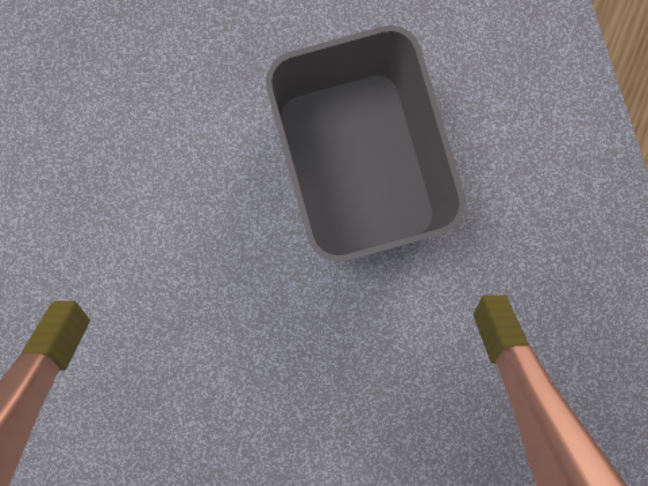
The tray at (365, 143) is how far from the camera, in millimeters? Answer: 208
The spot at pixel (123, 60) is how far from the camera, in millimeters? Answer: 212
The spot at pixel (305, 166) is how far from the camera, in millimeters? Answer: 207
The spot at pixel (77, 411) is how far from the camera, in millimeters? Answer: 204
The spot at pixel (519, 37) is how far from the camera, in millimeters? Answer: 214
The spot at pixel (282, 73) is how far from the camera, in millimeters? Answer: 177
